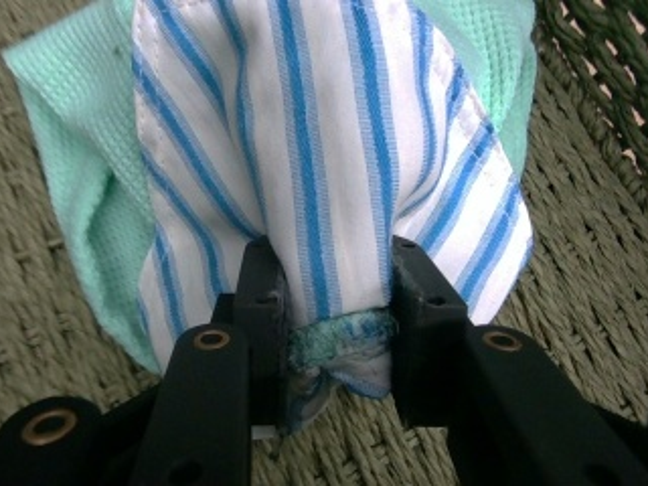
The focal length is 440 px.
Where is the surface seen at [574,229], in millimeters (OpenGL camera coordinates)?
(87, 5, -160)

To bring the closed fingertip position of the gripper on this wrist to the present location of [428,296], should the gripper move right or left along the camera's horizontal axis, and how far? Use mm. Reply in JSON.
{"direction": "right", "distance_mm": 17}

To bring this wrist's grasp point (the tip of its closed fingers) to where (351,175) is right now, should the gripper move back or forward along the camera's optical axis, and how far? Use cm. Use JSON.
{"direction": "back", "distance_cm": 2.9}

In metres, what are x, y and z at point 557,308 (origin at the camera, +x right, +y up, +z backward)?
(0.079, -0.022, -0.154)

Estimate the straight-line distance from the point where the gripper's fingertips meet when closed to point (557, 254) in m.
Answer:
0.090

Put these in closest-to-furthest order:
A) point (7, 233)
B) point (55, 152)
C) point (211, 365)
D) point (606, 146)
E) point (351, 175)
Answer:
1. point (211, 365)
2. point (351, 175)
3. point (55, 152)
4. point (7, 233)
5. point (606, 146)

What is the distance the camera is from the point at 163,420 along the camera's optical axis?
0.052 m

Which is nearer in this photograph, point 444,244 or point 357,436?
point 444,244

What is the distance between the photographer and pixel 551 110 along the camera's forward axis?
0.546 ft

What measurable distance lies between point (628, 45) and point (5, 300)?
0.211 meters

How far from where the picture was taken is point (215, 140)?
3.64 inches

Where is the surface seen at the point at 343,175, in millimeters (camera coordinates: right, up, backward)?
(4, 13, -85)

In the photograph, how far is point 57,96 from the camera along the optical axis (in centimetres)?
9.9

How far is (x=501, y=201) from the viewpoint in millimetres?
103

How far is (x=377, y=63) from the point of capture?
0.085m

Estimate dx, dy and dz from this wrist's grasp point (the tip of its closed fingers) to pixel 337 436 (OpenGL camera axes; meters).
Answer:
(0.003, -0.053, -0.023)

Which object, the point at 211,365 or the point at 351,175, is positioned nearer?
the point at 211,365

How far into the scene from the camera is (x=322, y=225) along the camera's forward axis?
86 millimetres

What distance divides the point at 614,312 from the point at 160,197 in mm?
152

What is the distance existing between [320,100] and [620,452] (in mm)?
69

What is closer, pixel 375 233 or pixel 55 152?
pixel 375 233

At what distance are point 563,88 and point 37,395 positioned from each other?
8.18 inches

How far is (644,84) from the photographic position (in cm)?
14.5

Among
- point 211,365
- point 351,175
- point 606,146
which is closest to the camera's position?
point 211,365

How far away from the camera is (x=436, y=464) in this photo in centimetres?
14.0

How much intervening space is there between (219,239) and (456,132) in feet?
0.191
